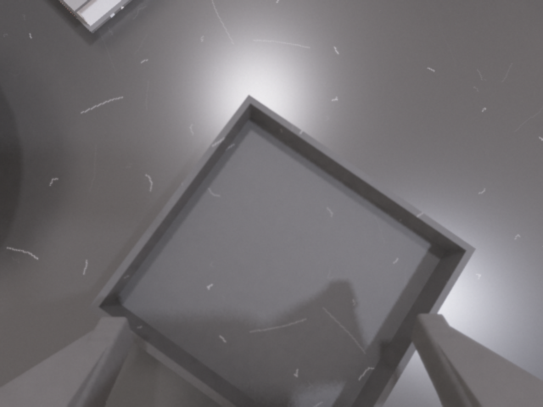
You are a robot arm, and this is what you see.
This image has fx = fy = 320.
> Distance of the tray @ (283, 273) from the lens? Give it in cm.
11.5
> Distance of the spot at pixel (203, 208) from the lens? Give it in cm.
11.7
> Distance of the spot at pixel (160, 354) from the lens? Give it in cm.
9.9
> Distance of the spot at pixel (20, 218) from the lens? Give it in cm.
11.7
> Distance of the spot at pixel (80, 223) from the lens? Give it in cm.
11.8
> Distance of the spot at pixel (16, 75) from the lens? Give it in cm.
12.3
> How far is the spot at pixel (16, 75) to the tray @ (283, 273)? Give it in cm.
12.7
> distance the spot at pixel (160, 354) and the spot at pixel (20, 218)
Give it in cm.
7.3
